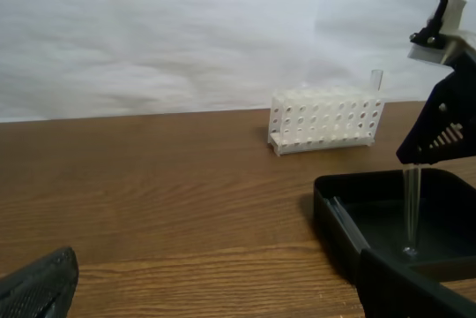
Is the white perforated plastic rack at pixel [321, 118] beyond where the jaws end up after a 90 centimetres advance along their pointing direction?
Nope
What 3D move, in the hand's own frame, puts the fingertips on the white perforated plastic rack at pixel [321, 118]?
Right 14.9 centimetres / down 7.4 centimetres / forward 38.4 centimetres
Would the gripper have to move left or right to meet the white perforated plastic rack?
Right
